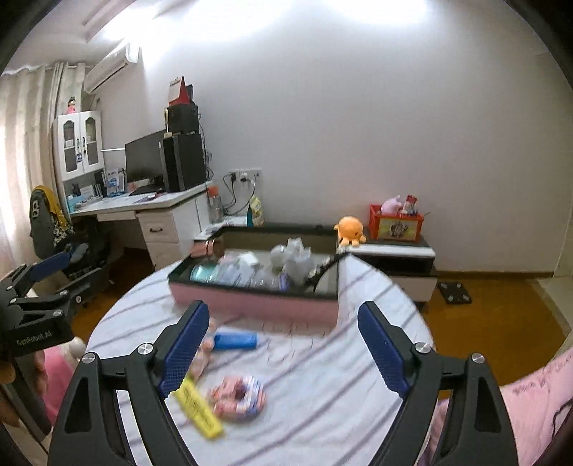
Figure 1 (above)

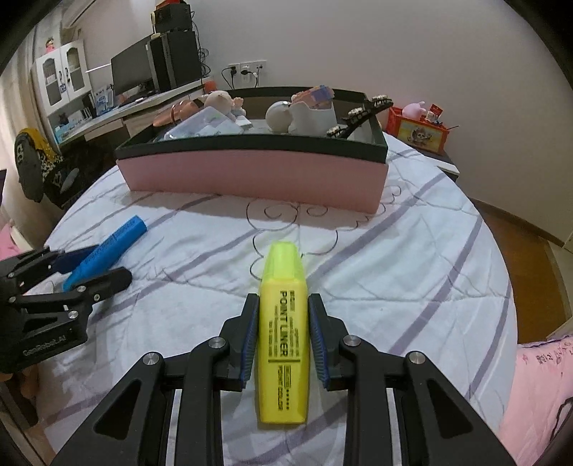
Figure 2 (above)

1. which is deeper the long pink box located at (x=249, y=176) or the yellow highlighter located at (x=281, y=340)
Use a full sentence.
Depth comparison of the long pink box located at (x=249, y=176) and the yellow highlighter located at (x=281, y=340): the farther is the long pink box.
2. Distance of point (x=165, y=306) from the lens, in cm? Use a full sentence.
From where the picture was taken, point (x=165, y=306) is about 12.5 centimetres away.
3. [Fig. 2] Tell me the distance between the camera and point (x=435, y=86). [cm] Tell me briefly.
Point (x=435, y=86) lies at roughly 77.4 centimetres from the camera.
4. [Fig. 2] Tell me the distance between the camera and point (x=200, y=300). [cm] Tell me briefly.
Looking through the camera, point (x=200, y=300) is about 12.8 centimetres away.
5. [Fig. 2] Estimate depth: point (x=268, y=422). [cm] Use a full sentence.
From where the picture was taken, point (x=268, y=422) is about 7.7 centimetres away.
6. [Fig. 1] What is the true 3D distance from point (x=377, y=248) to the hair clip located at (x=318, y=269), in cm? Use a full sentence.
The direct distance between point (x=377, y=248) and the hair clip located at (x=318, y=269) works out to 91.9 centimetres.
